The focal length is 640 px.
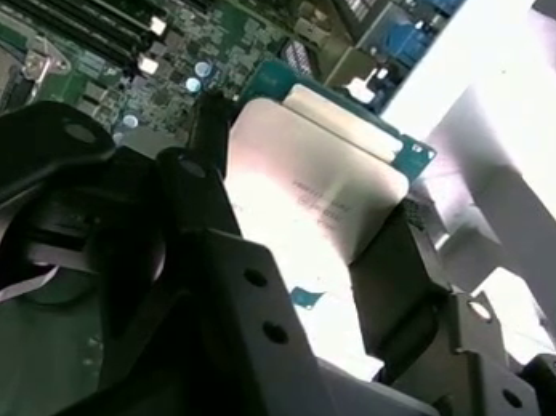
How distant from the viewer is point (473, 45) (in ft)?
0.609

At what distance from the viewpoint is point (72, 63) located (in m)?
0.329

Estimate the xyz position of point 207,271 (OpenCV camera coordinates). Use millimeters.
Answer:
(-10, 9, 86)

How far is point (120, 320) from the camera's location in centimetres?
10.4

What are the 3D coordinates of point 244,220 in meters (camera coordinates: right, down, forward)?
(-0.008, 0.003, 0.147)

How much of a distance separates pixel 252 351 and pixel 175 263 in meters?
0.023

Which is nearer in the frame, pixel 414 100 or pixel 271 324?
pixel 271 324

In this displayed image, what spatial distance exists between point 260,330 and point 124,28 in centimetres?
27.4

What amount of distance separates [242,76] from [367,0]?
0.111m

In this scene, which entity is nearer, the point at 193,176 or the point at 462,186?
the point at 193,176

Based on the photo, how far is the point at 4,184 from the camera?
8.8 centimetres

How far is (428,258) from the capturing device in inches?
5.36

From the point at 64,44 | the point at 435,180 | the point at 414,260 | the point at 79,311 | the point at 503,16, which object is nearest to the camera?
the point at 414,260

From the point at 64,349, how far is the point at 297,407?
0.967ft

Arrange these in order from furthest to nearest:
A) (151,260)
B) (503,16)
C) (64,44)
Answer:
(64,44) > (503,16) > (151,260)

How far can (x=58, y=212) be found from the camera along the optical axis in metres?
0.102

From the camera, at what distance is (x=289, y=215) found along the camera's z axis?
0.149 meters

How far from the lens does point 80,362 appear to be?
13.14 inches

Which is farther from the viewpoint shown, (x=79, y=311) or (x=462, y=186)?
(x=462, y=186)

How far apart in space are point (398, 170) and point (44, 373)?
0.236 metres

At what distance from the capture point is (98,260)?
0.108 m

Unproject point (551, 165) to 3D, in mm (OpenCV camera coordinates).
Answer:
(165, -25, 394)

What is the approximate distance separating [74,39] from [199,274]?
27.1 centimetres
